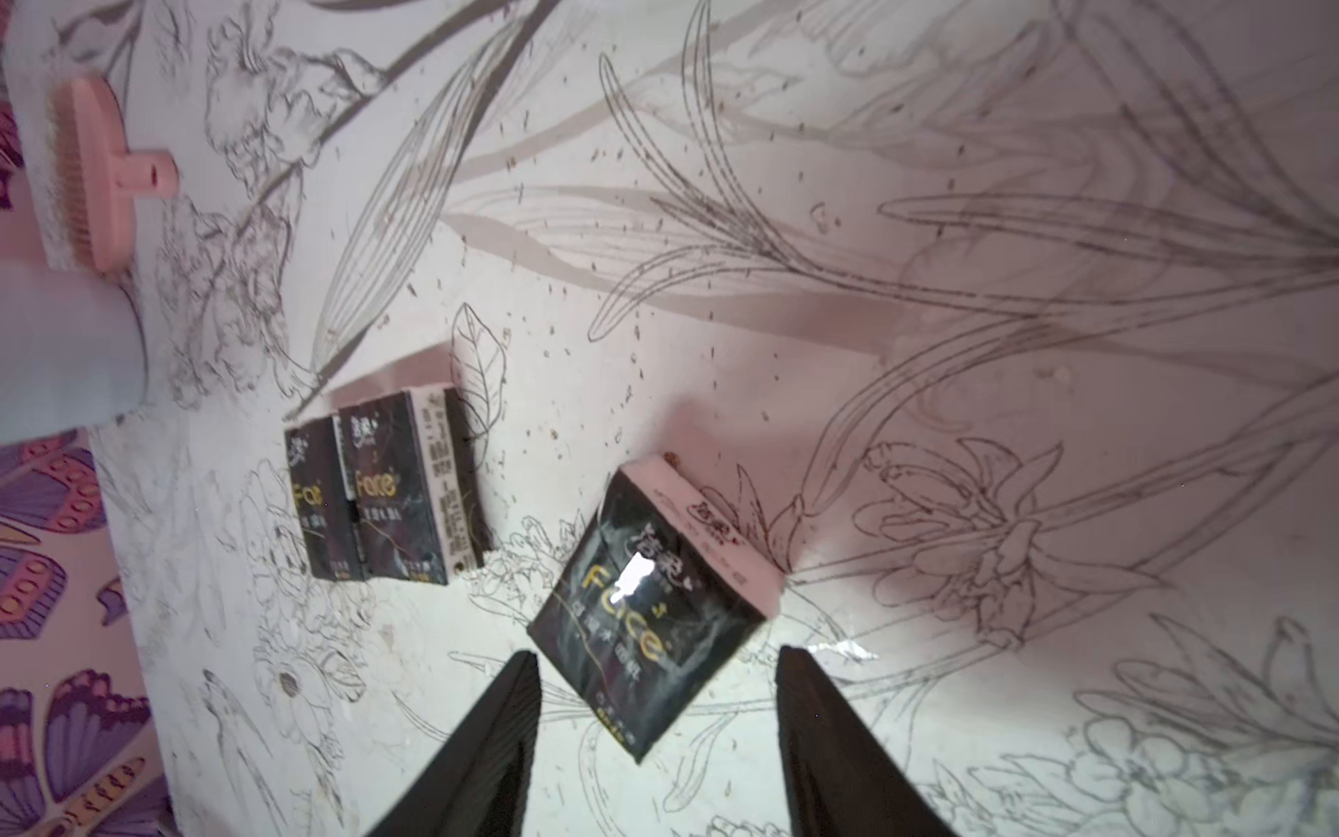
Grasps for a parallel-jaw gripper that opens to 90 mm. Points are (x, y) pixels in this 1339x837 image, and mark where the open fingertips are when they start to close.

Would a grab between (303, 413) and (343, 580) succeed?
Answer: No

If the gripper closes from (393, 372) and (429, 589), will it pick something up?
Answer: Yes

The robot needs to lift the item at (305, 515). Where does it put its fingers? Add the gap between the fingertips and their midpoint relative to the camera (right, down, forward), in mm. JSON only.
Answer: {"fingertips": [[372, 375], [416, 593]], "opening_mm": 85, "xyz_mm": [-107, 29, 192]}

